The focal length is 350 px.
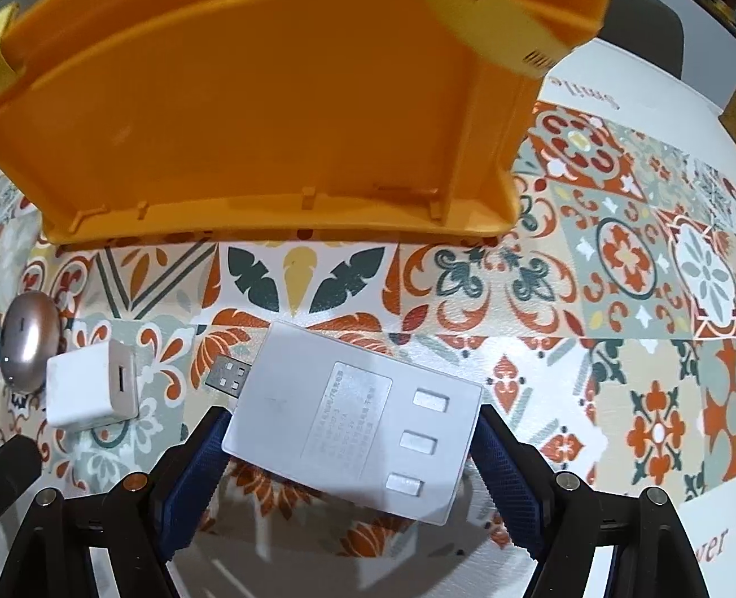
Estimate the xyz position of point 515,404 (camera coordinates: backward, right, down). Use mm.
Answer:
(-133, 63, 44)

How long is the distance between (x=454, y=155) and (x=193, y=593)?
20.9cm

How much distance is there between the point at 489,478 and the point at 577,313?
0.322 feet

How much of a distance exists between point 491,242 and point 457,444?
105 mm

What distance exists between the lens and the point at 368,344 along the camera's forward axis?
14.5 cm

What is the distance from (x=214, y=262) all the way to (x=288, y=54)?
0.111 meters

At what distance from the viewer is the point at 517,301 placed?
15.3 cm

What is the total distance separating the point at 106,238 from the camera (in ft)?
0.518

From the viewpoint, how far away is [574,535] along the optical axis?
0.170 ft

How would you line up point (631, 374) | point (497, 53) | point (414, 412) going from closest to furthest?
point (497, 53), point (414, 412), point (631, 374)

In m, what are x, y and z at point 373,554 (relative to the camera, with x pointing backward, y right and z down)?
(-0.108, 0.004, 0.098)

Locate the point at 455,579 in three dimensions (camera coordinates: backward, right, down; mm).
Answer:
(-102, 37, 111)

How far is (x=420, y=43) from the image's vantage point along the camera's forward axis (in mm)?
79

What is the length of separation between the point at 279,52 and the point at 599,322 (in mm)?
178

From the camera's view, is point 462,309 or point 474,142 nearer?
point 474,142

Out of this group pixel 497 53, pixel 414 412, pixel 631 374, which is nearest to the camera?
pixel 497 53

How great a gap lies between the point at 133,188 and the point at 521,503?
0.209m

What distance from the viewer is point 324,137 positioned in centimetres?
12.4

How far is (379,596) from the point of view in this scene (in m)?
0.100

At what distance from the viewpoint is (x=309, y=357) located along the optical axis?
0.109m

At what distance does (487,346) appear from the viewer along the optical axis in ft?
0.471

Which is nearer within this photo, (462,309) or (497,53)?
(497,53)
